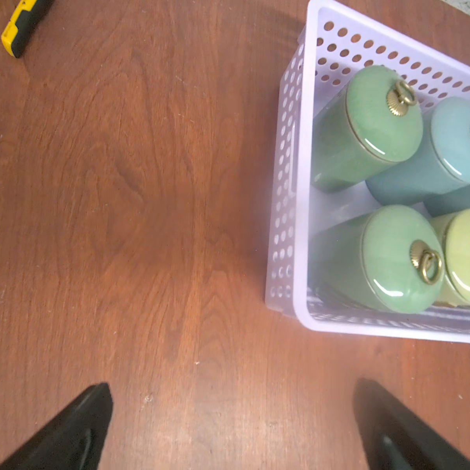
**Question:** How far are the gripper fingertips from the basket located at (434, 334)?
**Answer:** 190 millimeters.

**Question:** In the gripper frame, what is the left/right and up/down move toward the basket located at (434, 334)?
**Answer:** Right: 155 millimeters, down: 64 millimeters.

